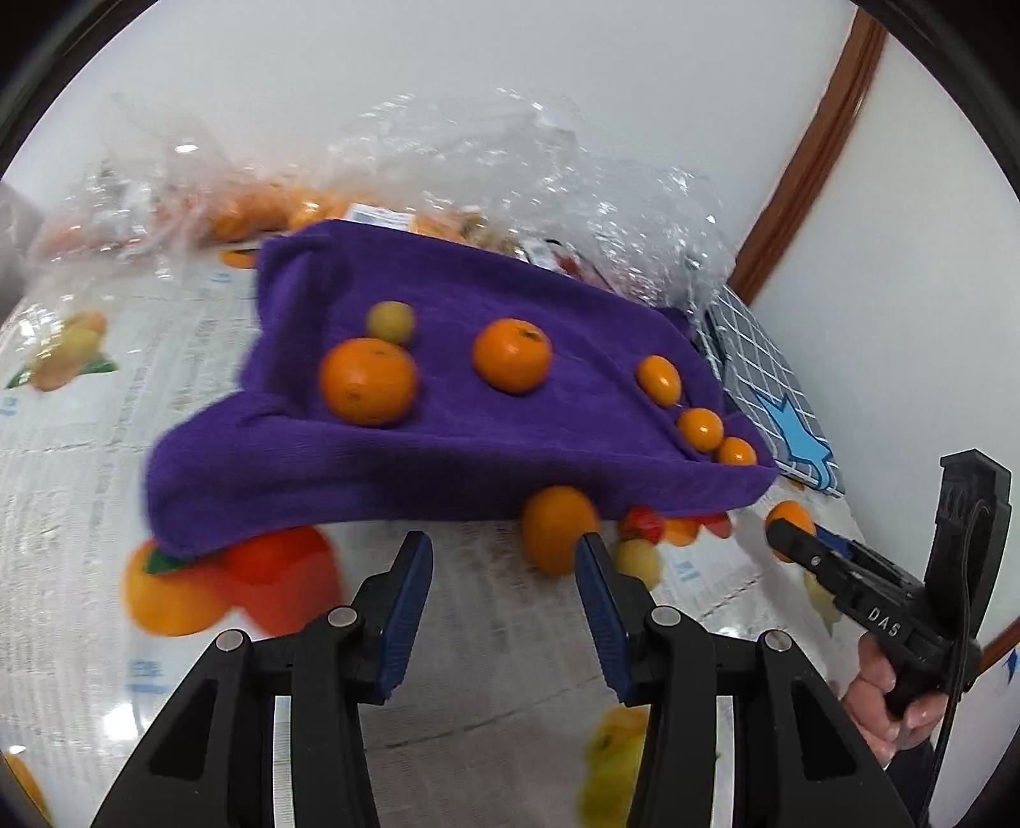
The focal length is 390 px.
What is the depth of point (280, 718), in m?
0.08
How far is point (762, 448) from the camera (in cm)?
26.0
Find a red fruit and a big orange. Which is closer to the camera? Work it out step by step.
Red fruit: pixel (642, 521), depth ~ 17.4 cm
Big orange: pixel (558, 516), depth ~ 14.6 cm
Depths: 14.6 < 17.4
Closer: big orange
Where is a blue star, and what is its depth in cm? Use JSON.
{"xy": [805, 446], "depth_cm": 35.8}
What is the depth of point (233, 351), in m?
0.17
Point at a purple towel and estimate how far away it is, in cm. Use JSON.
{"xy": [263, 461], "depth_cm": 10.5}
